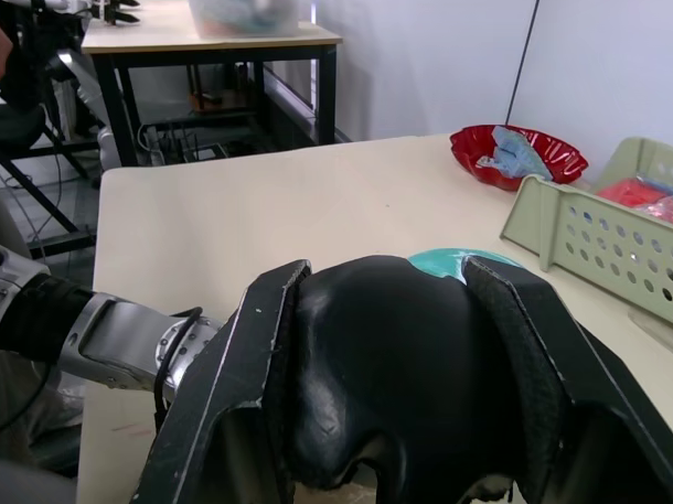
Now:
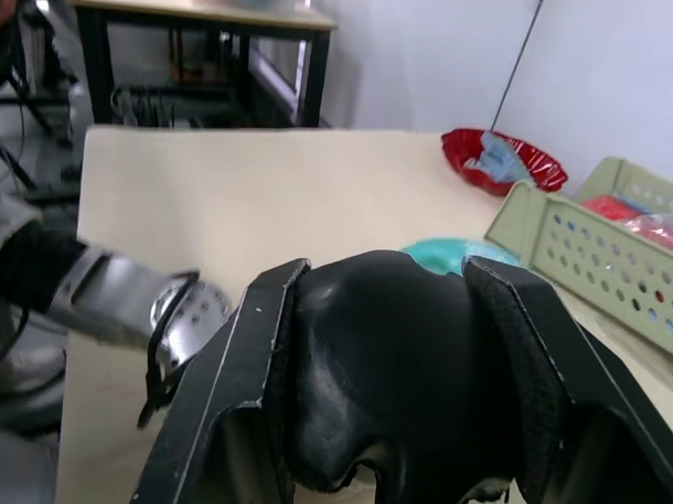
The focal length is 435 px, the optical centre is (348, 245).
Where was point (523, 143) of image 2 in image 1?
[538, 134]
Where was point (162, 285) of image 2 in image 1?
[166, 325]
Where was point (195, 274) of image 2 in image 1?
[197, 310]
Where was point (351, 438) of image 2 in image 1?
on the gripper
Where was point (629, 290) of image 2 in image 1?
[658, 280]
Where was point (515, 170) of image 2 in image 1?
[529, 163]
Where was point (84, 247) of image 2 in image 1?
[90, 295]
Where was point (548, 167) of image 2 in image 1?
[567, 155]
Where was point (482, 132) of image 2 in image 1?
[493, 128]
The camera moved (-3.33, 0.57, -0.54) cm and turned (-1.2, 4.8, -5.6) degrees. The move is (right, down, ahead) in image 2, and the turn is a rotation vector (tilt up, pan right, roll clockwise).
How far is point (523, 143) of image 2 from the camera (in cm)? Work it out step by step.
Match in image 1: (538, 134)
Lens distortion: small
Corrected for the turn = (538, 134) rotated by (1.2, -4.8, 5.6) degrees = (507, 145)
Disparity in x = 507 - 523 = -16 px
Pixels from centre = 507 - 348 = 159 px
Depth = (focal length * move right - pixels from centre * move ahead) / disparity = (435 * (-3.33) - 159 * (-0.54)) / (-16) = (-1448.55 - (-85.86)) / (-16) = -1362.69 / (-16) = 85.2 cm
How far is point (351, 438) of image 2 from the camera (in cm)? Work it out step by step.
Match in image 1: it moves with the camera, so can't triangulate
Depth by eye ≈ 6.5 cm
